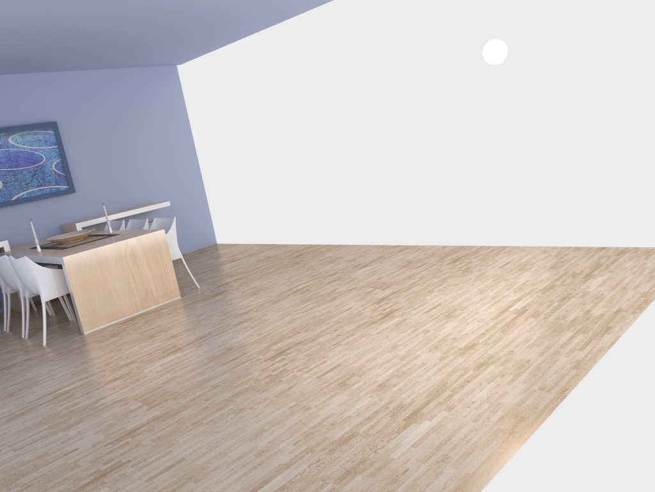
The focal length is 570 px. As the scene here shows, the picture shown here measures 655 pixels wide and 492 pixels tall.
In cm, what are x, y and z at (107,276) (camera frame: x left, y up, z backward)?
(202, -28, -520)

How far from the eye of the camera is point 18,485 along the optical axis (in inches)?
105

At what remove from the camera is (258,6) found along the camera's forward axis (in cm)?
571

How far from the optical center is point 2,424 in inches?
135

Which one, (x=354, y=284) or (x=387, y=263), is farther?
(x=387, y=263)

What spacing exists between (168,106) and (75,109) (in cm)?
135

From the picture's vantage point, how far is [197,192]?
8.55 metres

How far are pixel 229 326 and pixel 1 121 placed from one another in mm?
4303

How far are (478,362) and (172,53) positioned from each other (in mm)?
6000

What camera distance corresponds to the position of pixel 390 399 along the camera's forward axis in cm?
283

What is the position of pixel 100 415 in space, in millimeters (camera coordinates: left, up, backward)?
(1314, -981, -3288)

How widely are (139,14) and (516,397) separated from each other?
4.61 metres

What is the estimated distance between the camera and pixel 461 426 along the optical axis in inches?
97.2

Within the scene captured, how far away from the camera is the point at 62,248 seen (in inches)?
218

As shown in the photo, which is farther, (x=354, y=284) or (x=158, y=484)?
(x=354, y=284)

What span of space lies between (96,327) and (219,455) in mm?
3007

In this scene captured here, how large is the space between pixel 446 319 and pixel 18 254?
14.6 feet

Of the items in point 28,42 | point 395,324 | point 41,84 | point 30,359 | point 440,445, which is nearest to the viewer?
point 440,445

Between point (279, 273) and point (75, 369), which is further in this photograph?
point (279, 273)

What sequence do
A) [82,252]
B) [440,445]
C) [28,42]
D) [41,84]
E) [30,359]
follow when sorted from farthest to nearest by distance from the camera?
[41,84]
[28,42]
[82,252]
[30,359]
[440,445]

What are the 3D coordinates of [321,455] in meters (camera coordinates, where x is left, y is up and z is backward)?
(0.03, -0.90, -2.45)

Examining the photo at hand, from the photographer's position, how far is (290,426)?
108 inches

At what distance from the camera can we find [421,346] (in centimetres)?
341
